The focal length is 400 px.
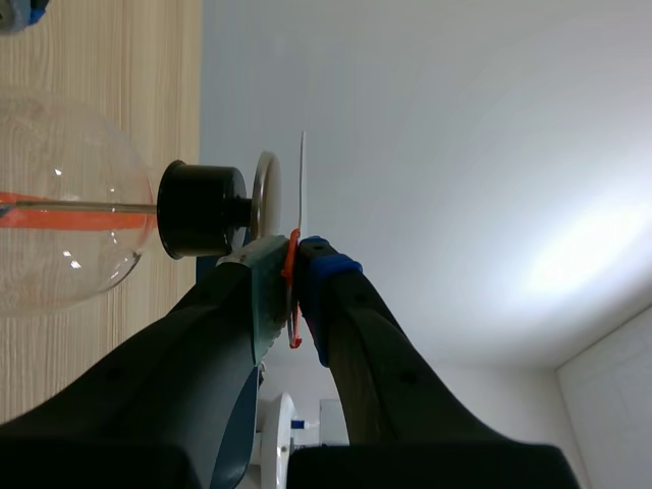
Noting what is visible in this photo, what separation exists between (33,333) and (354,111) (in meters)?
1.125

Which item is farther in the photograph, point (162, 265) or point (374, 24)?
point (374, 24)

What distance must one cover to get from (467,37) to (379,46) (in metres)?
0.233

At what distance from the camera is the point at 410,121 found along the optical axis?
126.0 centimetres

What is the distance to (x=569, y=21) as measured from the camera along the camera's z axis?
3.343 ft

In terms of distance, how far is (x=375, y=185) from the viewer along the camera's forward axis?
1484 millimetres

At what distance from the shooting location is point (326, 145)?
133.9cm

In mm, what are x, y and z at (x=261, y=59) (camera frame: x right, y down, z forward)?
(-197, -511, 1108)

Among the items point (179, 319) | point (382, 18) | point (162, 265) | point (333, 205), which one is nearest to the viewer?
point (179, 319)

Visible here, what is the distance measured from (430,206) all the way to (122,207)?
1.501m

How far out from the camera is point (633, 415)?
2226 millimetres

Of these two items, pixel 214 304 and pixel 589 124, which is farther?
pixel 589 124

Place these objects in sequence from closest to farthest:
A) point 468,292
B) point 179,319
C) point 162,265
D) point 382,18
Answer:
point 179,319, point 162,265, point 382,18, point 468,292

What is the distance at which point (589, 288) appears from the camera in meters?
2.020

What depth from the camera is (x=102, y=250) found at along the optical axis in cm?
14.7

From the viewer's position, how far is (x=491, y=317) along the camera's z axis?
7.455 feet

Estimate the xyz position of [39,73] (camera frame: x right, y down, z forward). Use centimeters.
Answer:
(-17.8, -10.3, 23.9)

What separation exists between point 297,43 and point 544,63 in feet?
2.266

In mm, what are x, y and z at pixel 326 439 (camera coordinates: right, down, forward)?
(-38, 1399, 2811)

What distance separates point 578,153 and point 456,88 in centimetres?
52.8

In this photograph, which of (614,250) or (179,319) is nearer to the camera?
(179,319)

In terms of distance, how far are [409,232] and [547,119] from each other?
0.670 metres

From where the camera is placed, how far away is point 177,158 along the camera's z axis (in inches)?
18.23
